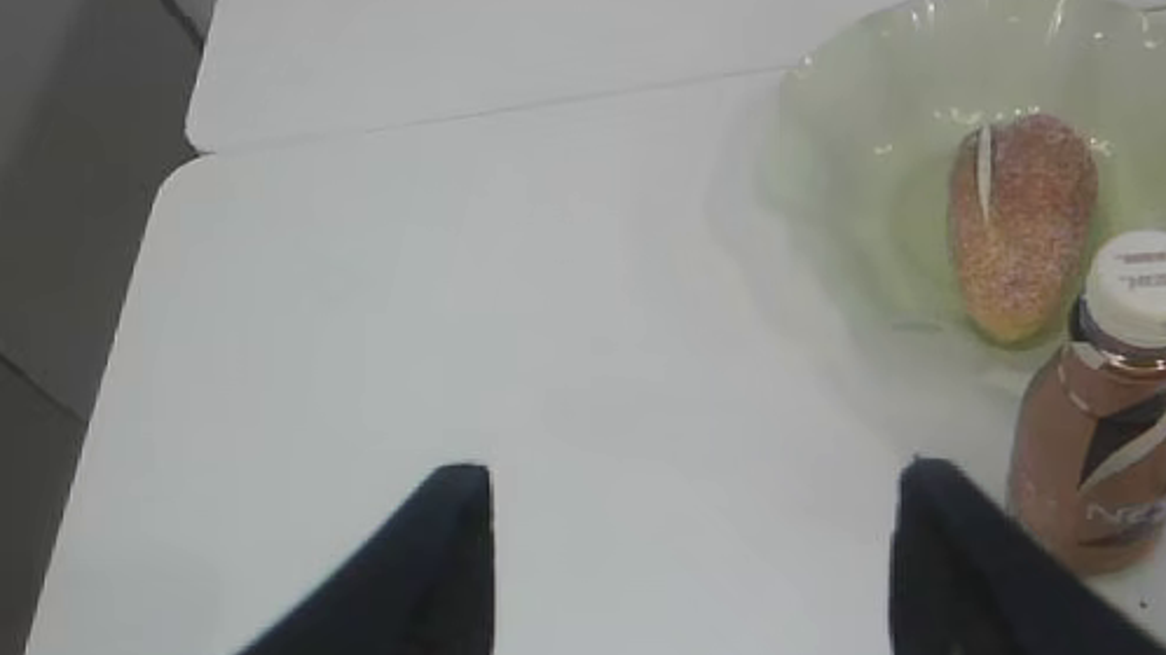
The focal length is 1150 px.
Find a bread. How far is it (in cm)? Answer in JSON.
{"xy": [1019, 221], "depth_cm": 47.5}
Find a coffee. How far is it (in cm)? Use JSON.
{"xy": [1113, 405], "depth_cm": 35.5}
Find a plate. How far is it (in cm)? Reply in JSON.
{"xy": [855, 101], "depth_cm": 56.7}
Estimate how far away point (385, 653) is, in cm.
8.2
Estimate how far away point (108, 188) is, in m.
1.231
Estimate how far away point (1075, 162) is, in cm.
48.6
